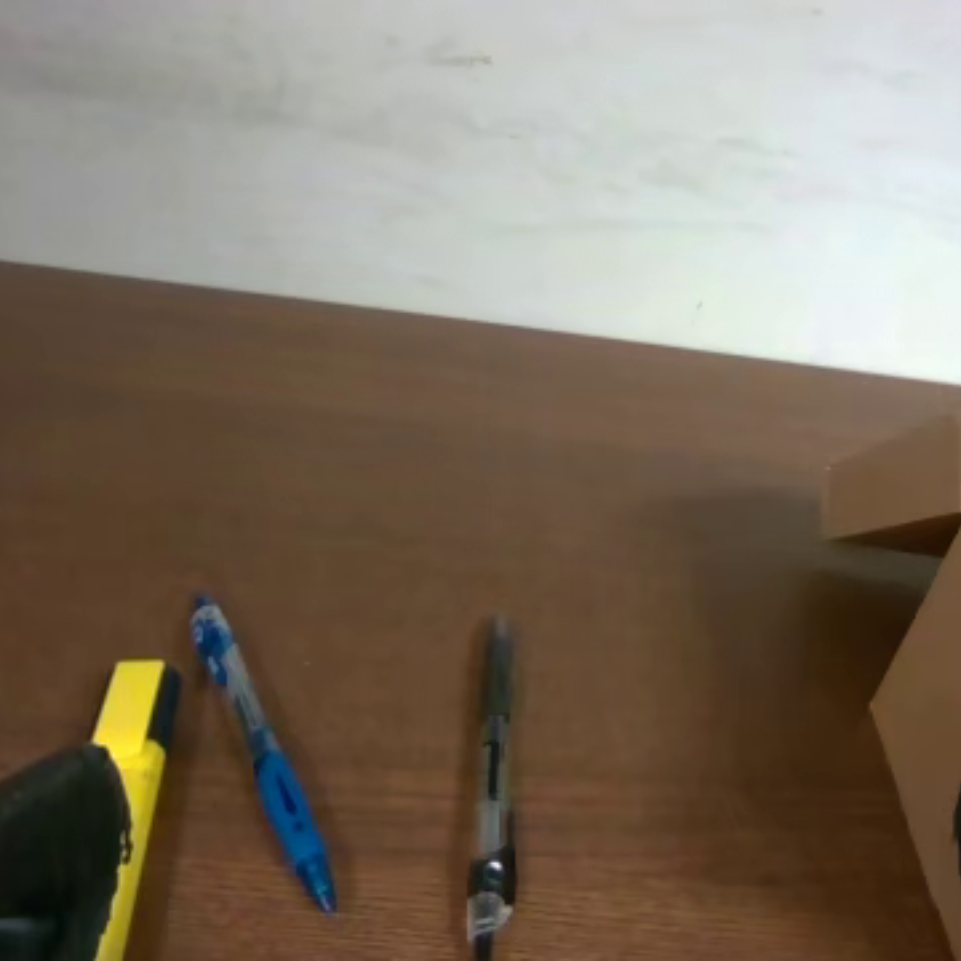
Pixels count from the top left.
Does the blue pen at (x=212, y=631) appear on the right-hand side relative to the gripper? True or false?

false

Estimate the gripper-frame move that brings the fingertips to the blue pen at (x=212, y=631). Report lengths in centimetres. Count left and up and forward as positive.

[12.9, -12.1, 19.5]

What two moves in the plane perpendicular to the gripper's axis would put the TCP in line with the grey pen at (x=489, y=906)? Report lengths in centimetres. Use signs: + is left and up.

[1.9, -15.0]

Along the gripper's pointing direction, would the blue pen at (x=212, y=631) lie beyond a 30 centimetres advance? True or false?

false

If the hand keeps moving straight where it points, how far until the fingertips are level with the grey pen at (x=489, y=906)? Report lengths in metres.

0.101

